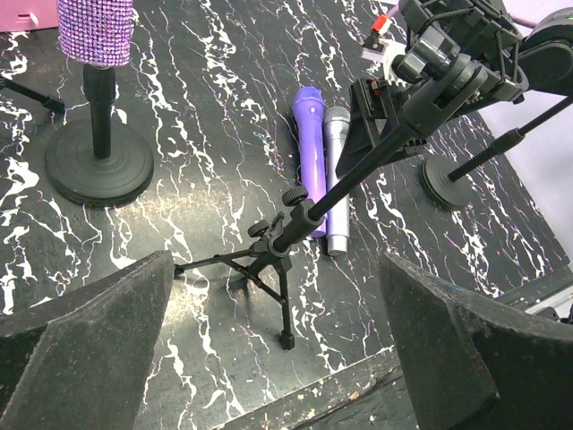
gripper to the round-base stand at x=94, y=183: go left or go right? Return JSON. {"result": "left"}
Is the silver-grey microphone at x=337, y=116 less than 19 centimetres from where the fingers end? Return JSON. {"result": false}
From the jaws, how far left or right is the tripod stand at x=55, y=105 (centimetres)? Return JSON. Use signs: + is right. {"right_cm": -25.3}
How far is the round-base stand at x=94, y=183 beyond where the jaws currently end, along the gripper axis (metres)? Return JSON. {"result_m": 0.181}
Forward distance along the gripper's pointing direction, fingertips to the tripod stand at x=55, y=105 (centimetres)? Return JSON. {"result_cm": 26.6}
